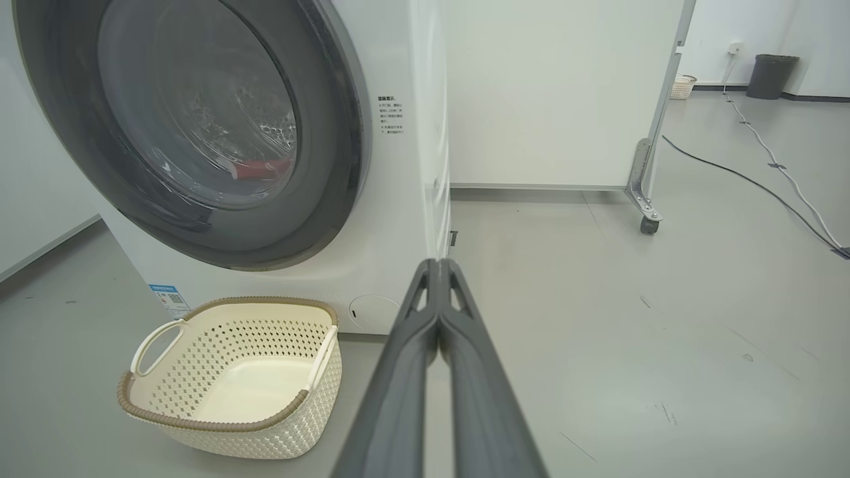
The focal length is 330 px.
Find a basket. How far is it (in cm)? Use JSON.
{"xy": [237, 389], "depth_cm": 57.9}
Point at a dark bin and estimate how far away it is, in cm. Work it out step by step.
Position in the image: (774, 65)
Opposite edges: (766, 98), (778, 55)
Size in the image = √((778 - 766)² + (98 - 55)²) = 45 px
True size ≈ 26.0 cm
Depth = focal length · true size / size in the image = 330 · 26.0 / 45 = 190.7 cm
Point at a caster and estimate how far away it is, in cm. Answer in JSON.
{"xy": [647, 224], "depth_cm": 90.1}
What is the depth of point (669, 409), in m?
0.52
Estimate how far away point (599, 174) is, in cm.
98.9
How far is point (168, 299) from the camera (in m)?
0.64
